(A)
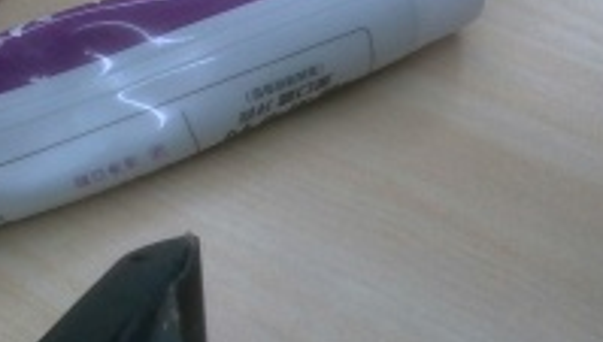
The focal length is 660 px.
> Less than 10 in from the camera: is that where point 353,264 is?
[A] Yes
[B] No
A
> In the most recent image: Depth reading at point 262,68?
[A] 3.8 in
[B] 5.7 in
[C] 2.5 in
B
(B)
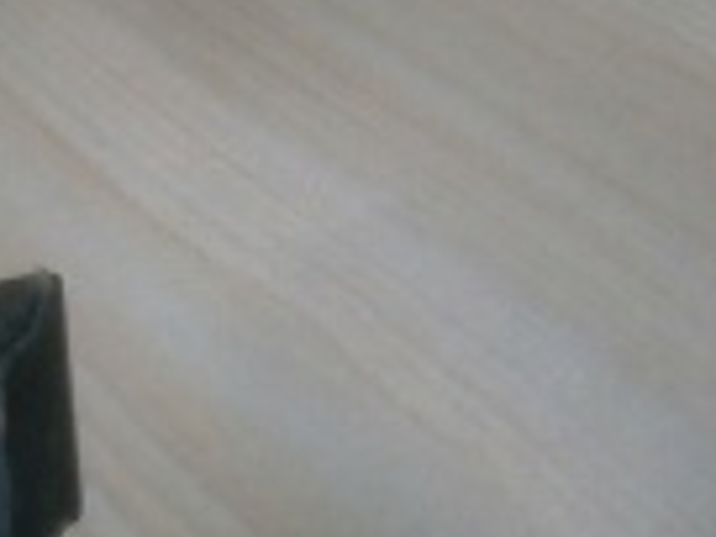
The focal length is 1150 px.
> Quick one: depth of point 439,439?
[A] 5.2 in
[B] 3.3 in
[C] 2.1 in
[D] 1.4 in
A
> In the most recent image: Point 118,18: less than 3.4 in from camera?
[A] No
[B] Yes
A
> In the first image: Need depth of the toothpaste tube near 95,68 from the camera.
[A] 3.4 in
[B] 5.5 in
B
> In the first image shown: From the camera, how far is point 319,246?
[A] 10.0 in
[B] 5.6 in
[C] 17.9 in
B
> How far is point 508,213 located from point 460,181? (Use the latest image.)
0.3 in
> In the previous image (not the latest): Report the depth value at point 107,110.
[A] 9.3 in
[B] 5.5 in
B
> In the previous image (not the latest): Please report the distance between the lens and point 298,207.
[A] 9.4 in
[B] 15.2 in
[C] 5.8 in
C
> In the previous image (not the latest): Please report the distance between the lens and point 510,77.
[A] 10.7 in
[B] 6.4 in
B
